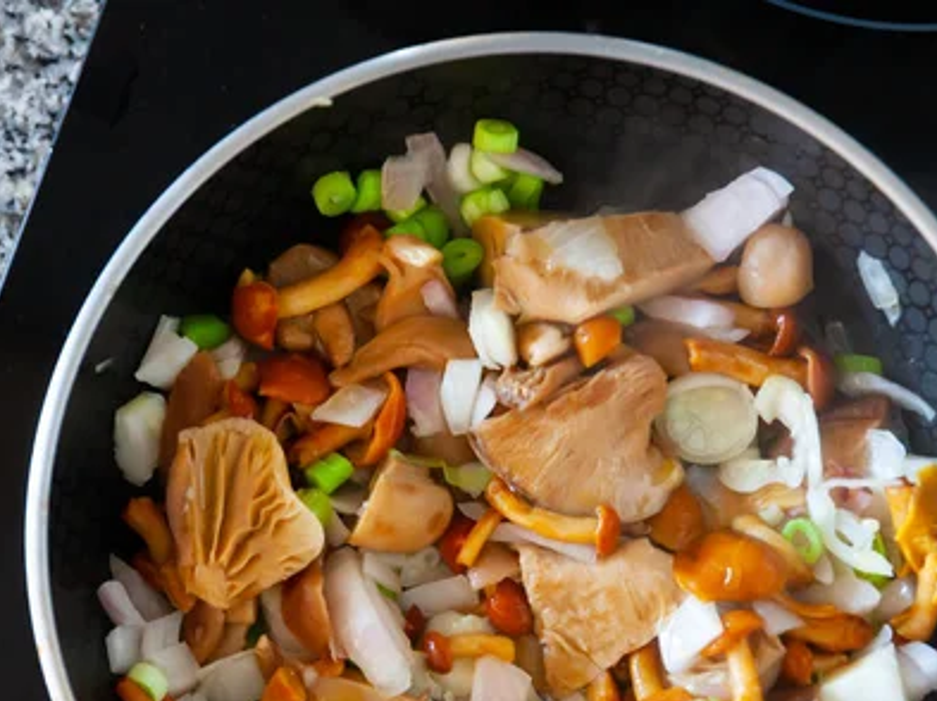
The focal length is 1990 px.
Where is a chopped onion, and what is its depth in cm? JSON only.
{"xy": [737, 211], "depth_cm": 50.6}
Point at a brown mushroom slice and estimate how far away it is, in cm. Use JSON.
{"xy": [597, 265], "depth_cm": 50.1}
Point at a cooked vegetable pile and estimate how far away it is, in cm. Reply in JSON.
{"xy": [530, 535], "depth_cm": 52.6}
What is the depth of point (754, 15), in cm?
51.0
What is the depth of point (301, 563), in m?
0.506
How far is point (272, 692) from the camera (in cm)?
50.0
